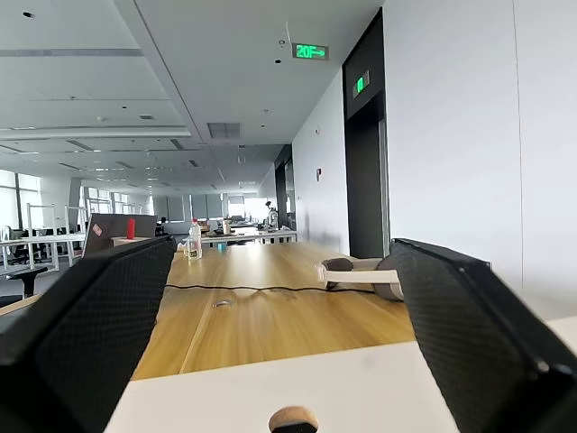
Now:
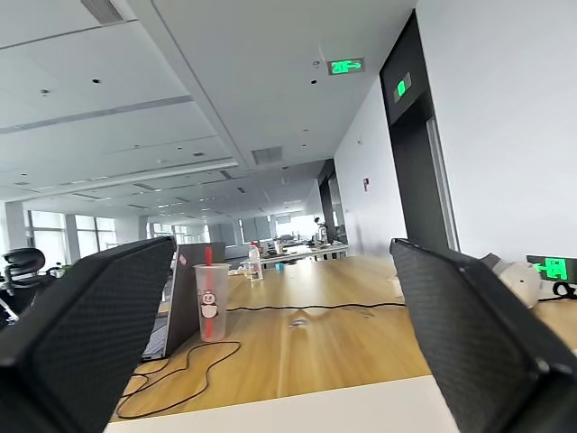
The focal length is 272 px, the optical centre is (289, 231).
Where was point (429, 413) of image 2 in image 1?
[312, 387]
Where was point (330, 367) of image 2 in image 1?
[240, 345]
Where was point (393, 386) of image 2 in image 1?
[289, 363]
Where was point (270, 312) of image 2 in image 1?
[198, 291]
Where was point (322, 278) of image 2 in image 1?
[260, 260]
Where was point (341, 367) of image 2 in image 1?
[250, 345]
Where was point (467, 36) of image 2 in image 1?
[423, 45]
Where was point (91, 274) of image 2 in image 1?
on the gripper
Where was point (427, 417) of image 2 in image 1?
[310, 390]
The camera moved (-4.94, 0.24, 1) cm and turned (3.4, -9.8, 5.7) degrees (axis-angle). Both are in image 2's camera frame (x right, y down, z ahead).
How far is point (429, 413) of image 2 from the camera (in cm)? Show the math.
Match in image 1: (312, 387)
Lens distortion: small
Without the rotation = (312, 387) rotated by (-3.4, 9.8, -5.7) degrees = (379, 410)
Parallax in x = 379 − 429 = -50 px
Pixels from centre = 379 − 289 = 90 px
Depth = (focal length × move right − pixels from centre × move ahead) ÷ parallax = (272 × (-4.94) − 90 × 1) ÷ (-50) = (-1343.68 − 90) ÷ (-50) = -1433.68 ÷ (-50) = 28.7 cm
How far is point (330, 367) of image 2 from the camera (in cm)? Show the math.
Match in image 1: (240, 345)
Lens distortion: small
Without the rotation = (240, 345) rotated by (-3.4, 9.8, -5.7) degrees = (299, 365)
Parallax in x = 299 − 330 = -31 px
Pixels from centre = 299 − 289 = 10 px
Depth = (focal length × move right − pixels from centre × move ahead) ÷ parallax = (272 × (-4.94) − 10 × 1) ÷ (-31) = (-1343.68 − 10) ÷ (-31) = -1353.68 ÷ (-31) = 43.7 cm
